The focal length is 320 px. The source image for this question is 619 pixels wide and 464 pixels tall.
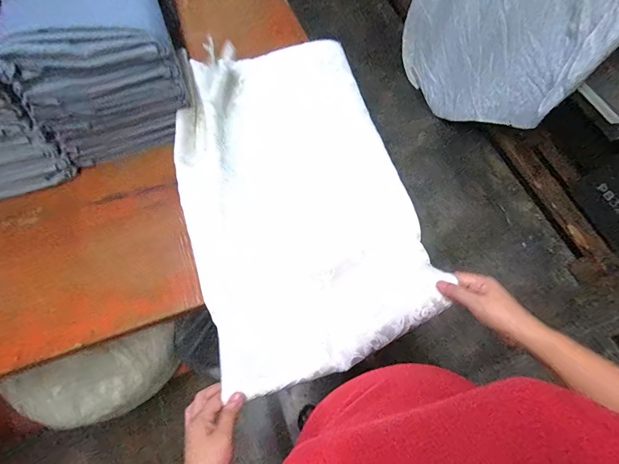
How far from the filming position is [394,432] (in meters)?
0.223

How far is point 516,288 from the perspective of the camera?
5.062 ft

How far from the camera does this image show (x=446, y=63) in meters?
1.725

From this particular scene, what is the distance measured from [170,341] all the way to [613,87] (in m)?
1.794

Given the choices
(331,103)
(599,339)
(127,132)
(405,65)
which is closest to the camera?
(127,132)

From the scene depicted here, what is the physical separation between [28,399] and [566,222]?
6.653ft

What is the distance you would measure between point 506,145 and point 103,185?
6.037 ft

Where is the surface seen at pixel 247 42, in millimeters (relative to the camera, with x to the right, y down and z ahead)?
(-186, -572, 977)

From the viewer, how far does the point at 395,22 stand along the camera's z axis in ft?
7.285

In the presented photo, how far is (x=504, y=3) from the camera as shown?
4.384 feet

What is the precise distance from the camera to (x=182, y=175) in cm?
62.8

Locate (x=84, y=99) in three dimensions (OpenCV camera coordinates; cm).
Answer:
(-38.2, -22.5, 54.9)

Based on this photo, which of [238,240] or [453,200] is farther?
[453,200]

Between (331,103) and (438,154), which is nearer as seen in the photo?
(331,103)

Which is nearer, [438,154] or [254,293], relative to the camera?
[254,293]

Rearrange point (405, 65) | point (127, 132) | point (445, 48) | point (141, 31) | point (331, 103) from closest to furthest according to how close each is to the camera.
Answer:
point (141, 31) < point (127, 132) < point (331, 103) < point (445, 48) < point (405, 65)

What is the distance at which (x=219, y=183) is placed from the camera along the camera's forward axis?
2.014 feet

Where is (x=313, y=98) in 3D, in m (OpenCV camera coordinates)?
(0.010, -0.305, 0.742)

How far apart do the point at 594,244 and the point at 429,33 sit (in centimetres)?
134.1

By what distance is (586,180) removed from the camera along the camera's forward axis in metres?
1.514

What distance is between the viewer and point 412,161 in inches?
70.72

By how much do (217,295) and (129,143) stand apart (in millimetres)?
385

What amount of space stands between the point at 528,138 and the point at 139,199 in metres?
1.779
